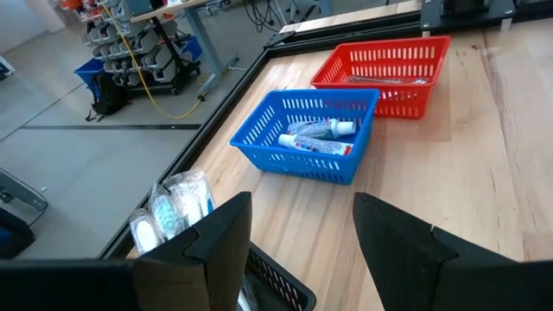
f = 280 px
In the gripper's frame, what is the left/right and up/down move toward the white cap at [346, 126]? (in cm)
right 7.3, down 2.6
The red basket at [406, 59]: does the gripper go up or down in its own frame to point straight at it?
up
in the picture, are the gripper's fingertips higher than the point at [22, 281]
yes
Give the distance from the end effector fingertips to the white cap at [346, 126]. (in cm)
25.6
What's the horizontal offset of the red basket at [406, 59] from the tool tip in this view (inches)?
right 6.6
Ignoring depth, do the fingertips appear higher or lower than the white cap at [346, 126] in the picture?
lower
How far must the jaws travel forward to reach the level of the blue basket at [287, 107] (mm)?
300
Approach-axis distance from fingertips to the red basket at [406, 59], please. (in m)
0.321
